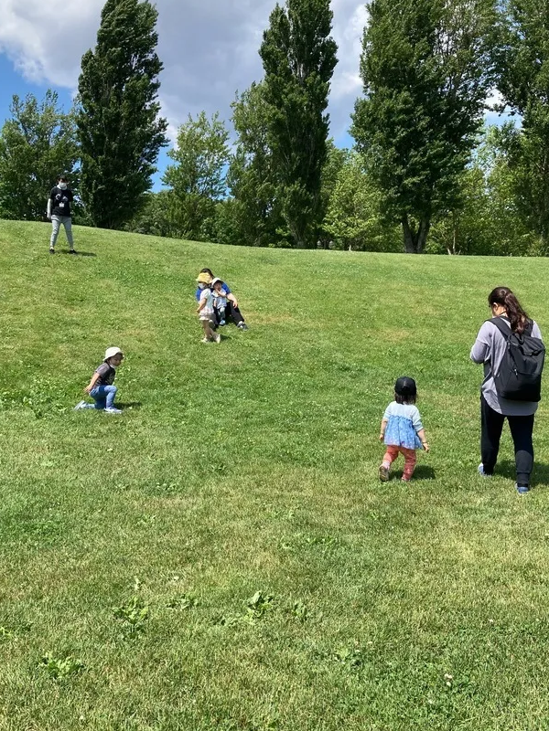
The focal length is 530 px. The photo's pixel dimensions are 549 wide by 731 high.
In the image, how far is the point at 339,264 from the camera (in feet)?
85.4

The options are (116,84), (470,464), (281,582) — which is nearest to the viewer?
(281,582)

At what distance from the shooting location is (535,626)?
15.2ft

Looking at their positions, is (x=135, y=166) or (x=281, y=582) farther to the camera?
(x=135, y=166)

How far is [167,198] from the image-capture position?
55.3 metres

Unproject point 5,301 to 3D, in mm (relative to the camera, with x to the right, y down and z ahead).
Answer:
(-8469, -2005, 16393)

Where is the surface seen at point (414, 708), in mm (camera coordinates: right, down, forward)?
(957, 2357, 3773)

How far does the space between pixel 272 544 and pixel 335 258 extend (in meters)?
23.1

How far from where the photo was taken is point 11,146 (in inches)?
2167

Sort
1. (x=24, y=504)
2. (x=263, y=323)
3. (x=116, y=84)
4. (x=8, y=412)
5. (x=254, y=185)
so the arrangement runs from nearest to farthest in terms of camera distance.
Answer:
(x=24, y=504) < (x=8, y=412) < (x=263, y=323) < (x=116, y=84) < (x=254, y=185)

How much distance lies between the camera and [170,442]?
31.2ft

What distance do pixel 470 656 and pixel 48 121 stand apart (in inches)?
2563

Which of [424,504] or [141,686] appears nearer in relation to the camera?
[141,686]

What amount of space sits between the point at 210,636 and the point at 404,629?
1613 millimetres

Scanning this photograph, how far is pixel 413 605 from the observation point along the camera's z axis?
487cm

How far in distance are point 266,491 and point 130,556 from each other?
7.89ft

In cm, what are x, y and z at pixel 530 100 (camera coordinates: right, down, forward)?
(2014, -2096, 4125)

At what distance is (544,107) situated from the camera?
133 ft

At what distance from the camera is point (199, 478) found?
7.96 meters

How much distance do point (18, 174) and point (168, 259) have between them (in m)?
41.7

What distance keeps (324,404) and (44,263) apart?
44.3ft

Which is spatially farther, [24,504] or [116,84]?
[116,84]

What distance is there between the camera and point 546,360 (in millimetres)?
16217
